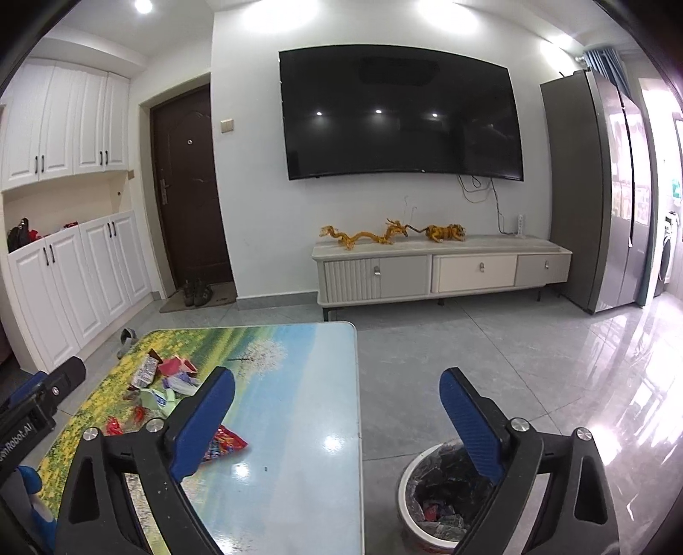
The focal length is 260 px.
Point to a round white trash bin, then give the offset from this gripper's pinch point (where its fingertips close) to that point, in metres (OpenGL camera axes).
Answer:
(410, 483), offset (0.137, -0.314, -0.263)

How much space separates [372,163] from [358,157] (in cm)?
8.4

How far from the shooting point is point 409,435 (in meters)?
0.77

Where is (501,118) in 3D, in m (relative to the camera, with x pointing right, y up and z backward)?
(1.081, 1.178, -1.166)

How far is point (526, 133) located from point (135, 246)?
11.106 ft

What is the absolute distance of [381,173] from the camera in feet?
4.55

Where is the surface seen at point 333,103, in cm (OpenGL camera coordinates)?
(-2.0, 109.2, -118.8)

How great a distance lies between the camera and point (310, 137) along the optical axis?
1.27m

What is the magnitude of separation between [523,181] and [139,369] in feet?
7.37

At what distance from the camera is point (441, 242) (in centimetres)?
141.0

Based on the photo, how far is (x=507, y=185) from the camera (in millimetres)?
1423

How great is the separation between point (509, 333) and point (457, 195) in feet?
2.98

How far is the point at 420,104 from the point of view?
1181mm

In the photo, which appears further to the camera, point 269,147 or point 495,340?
point 269,147

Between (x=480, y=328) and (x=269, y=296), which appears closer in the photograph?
(x=480, y=328)

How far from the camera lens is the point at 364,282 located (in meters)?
1.39

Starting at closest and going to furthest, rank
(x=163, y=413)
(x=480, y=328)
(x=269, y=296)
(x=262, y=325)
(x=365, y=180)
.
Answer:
1. (x=163, y=413)
2. (x=262, y=325)
3. (x=480, y=328)
4. (x=365, y=180)
5. (x=269, y=296)

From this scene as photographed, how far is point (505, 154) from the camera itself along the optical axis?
1272 millimetres
